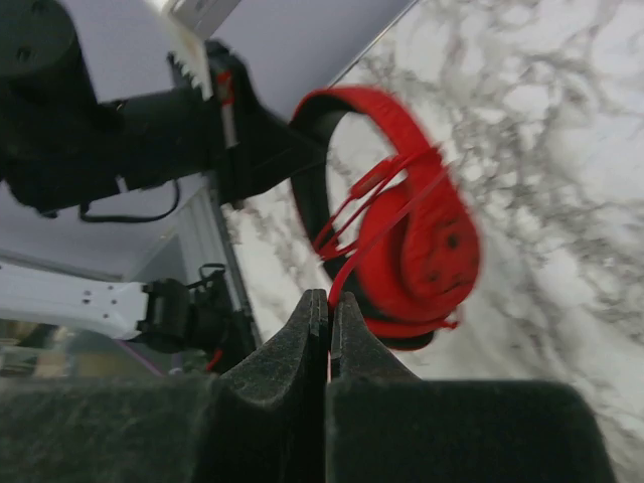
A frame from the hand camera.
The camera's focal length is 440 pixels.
depth to the spot at <610, 303> (m): 0.364
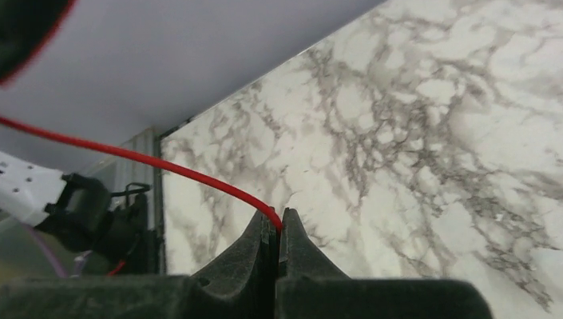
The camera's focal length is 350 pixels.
depth to the spot at <421, 191> (m): 0.392
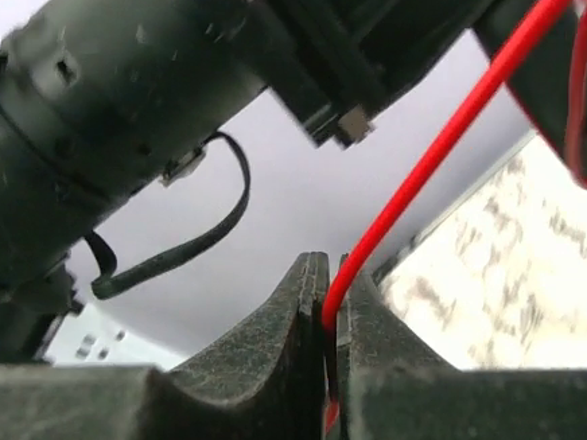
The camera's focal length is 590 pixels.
depth to the spot at <537, 214> (m): 0.589
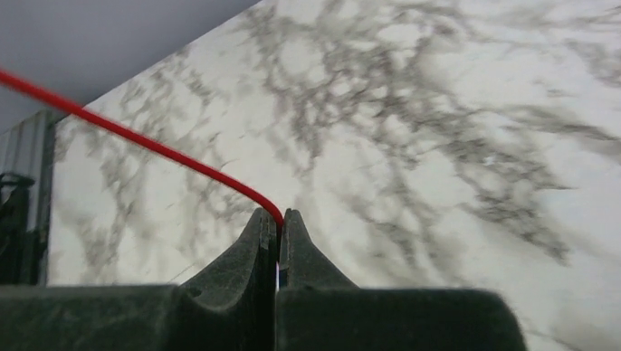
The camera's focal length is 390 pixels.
depth to the spot at <172, 108> (m): 0.507
